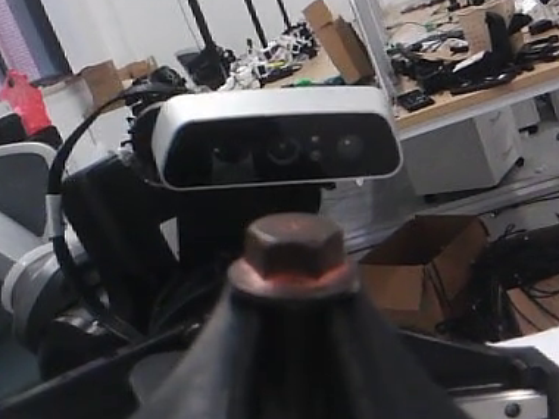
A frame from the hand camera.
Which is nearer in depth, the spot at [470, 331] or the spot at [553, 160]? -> spot at [470, 331]
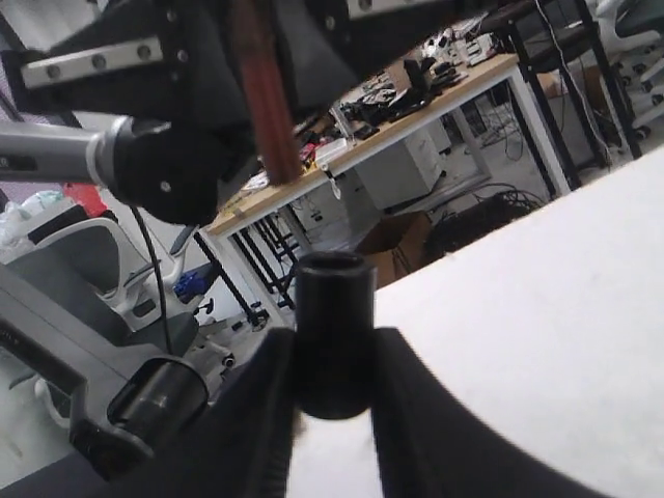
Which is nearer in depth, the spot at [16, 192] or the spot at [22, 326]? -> spot at [22, 326]
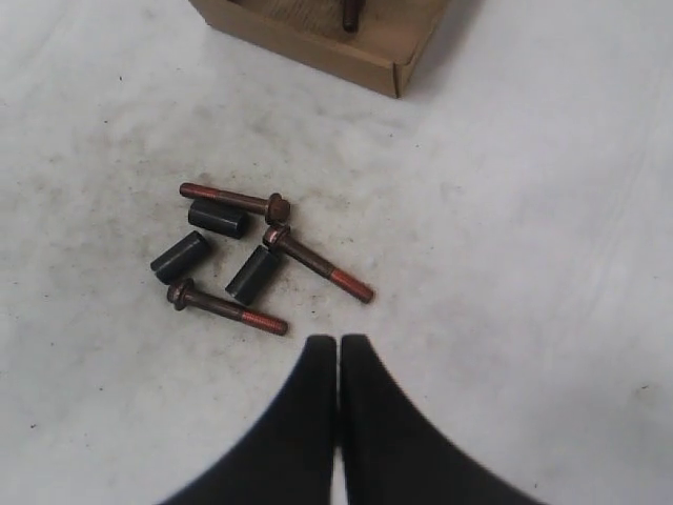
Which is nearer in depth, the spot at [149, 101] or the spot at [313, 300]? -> spot at [313, 300]
